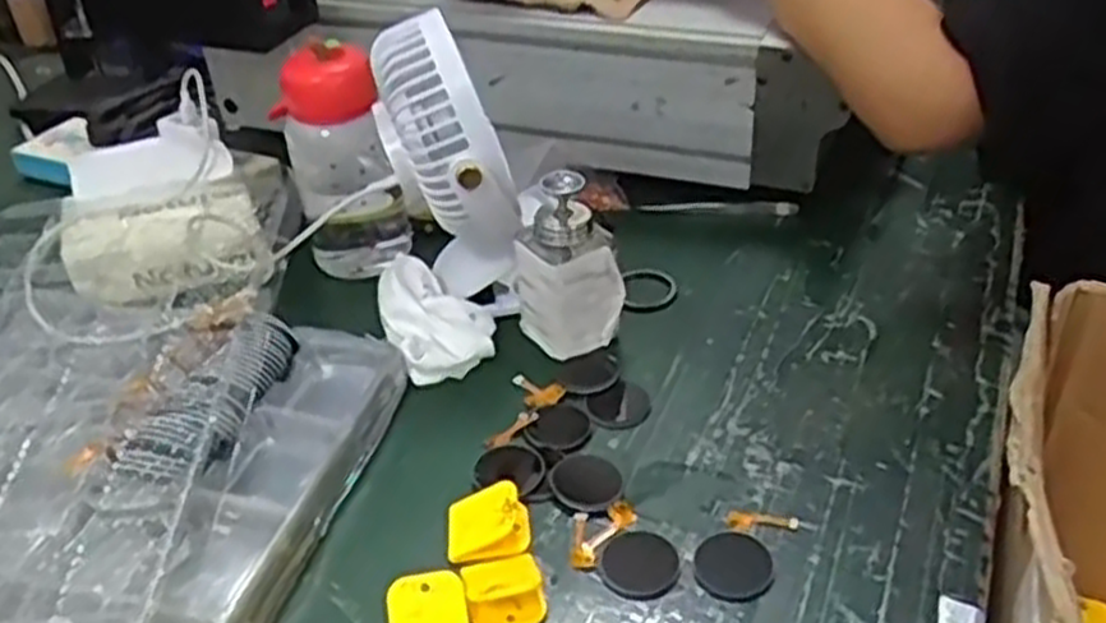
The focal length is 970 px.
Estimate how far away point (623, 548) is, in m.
0.51
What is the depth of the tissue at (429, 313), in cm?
66.7
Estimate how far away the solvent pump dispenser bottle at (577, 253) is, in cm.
63.4
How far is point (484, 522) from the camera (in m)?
0.51
